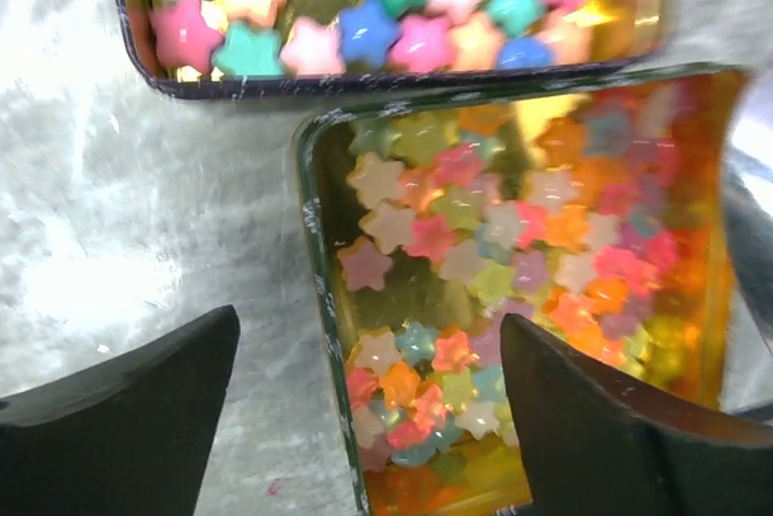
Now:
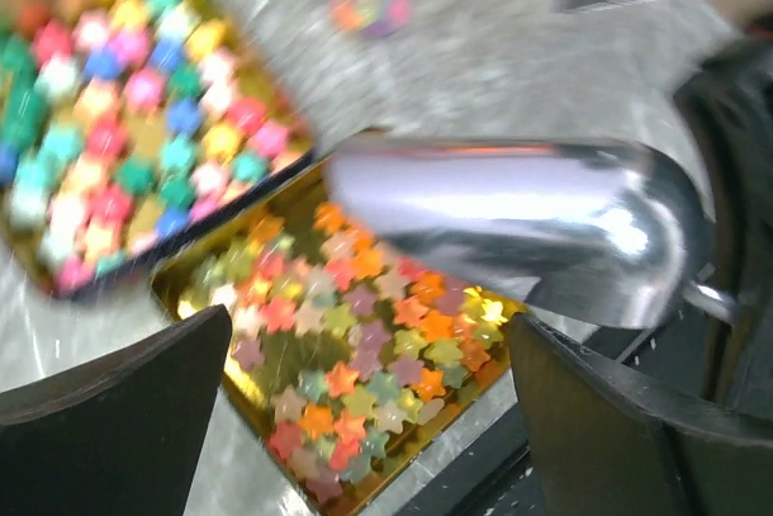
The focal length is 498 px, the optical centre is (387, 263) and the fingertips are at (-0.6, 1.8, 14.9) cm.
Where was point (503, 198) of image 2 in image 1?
out of view
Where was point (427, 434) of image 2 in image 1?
[506, 458]
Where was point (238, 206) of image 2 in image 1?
[484, 83]
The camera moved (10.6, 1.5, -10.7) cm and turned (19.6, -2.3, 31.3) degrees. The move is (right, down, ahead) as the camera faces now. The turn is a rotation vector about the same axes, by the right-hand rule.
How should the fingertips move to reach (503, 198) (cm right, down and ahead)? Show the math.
Match in image 1: out of view, so can't triangulate
Estimated depth ≈ 13.5 cm
Right of the camera = (x − centre x) × depth ÷ focal length = (503 − 387) × 13.5 ÷ 498 = 3.1 cm
Down from the camera = (y − centre y) × depth ÷ focal length = (198 − 263) × 13.5 ÷ 498 = -1.8 cm
From the fingertips = (right, down, depth) − fingertips = (3.1, -1.8, 13.5) − (-0.6, 1.8, 14.9) = (3.7, -3.6, -1.4) cm
If I closed now, would that point be between the fingertips? no
